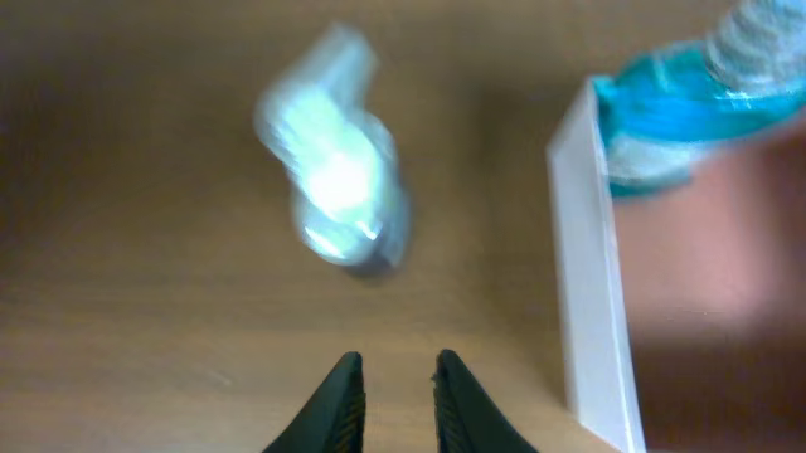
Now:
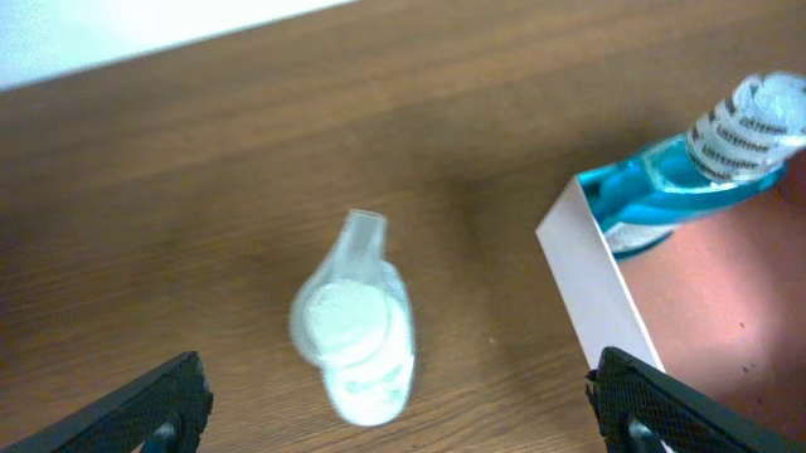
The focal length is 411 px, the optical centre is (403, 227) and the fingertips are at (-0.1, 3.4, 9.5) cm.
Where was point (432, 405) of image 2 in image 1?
[406, 290]
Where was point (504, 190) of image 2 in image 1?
[531, 108]
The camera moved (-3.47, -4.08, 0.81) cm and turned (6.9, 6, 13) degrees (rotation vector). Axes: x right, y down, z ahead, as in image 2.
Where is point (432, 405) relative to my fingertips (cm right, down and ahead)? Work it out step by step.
Match in image 1: (406, 290)
Lens distortion: small
Corrected for the turn = (406, 290) rotated by (-6.9, -6, -13) degrees = (383, 344)
Shift in y = 344 - 405 = -61 px
Pixels from centre = 344 - 227 = 117 px
Depth = (focal length * move down - pixels from centre * move ahead) / shift = (411 * (-4.08) - 117 * 0.81) / (-61) = (-1676.88 - 94.77) / (-61) = -1771.65 / (-61) = 29.0 cm
Right of the camera = (x - centre x) * depth / focal length = (432 - 403) * 29.0 / 411 = 2.0 cm
Down from the camera = (y - centre y) * depth / focal length = (405 - 227) * 29.0 / 411 = 12.6 cm
From the fingertips = (right, down, depth) - fingertips = (2.0, 12.6, 29.0) - (-0.1, 3.4, 9.5) = (2.1, 9.2, 19.5) cm
Between the fingers? no
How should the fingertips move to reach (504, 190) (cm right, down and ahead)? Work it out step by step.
Match in image 1: (531, 108)
Lens distortion: small
Corrected for the turn = (531, 108) rotated by (-6.9, -6, -13) degrees = (460, 142)
Shift in y = 142 - 190 = -48 px
Pixels from centre = 142 - 227 = -85 px
Depth = (focal length * move down - pixels from centre * move ahead) / shift = (411 * (-4.08) - (-85) * 0.81) / (-48) = (-1676.88 - (-68.85)) / (-48) = -1608.03 / (-48) = 33.5 cm
Right of the camera = (x - centre x) * depth / focal length = (504 - 403) * 33.5 / 411 = 8.2 cm
Down from the camera = (y - centre y) * depth / focal length = (190 - 227) * 33.5 / 411 = -3.0 cm
From the fingertips = (right, down, depth) - fingertips = (8.2, -3.0, 33.5) - (-0.1, 3.4, 9.5) = (8.3, -6.4, 24.0) cm
Between the fingers? no
